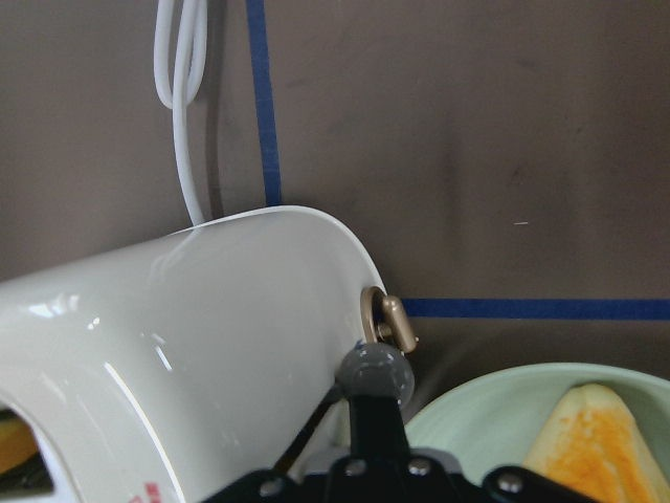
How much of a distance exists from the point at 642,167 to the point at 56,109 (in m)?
0.321

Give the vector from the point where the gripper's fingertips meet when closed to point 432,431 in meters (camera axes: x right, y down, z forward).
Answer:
(0.037, 0.034, 0.087)

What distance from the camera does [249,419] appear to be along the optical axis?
0.400 ft

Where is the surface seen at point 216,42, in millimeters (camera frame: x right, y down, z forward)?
(-64, -111, 259)

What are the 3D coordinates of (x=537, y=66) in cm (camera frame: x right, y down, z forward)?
(8.9, -8.2, 21.6)

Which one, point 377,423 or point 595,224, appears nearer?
point 377,423

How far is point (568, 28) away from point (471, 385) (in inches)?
6.41

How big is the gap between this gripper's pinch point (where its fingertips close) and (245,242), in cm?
7.5

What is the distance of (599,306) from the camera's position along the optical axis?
227 mm

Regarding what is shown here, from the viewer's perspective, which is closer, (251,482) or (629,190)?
(251,482)

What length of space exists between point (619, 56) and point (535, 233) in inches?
3.24

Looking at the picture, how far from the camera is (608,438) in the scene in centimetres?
20.3

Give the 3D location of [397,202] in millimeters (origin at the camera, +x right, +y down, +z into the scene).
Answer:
(30, -25, 246)

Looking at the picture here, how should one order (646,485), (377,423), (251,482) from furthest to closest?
(646,485), (377,423), (251,482)

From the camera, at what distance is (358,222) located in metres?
0.254

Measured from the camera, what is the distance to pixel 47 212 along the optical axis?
1.035 feet

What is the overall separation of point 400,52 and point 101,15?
175mm

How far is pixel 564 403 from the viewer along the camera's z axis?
221 millimetres

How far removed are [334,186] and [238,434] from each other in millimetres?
159

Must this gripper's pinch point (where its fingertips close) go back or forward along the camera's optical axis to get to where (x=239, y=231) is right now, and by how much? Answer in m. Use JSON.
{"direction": "forward", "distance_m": 0.021}

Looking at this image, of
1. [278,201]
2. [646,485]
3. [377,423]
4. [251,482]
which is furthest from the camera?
[278,201]

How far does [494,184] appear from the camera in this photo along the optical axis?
23.1cm

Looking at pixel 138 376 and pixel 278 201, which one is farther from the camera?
pixel 278 201

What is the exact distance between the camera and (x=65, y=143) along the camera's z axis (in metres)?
0.301

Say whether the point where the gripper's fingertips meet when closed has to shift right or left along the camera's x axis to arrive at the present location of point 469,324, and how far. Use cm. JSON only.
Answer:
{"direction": "right", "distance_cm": 5.5}

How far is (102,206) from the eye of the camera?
0.989 ft

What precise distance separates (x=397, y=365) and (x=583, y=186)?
12.8 cm
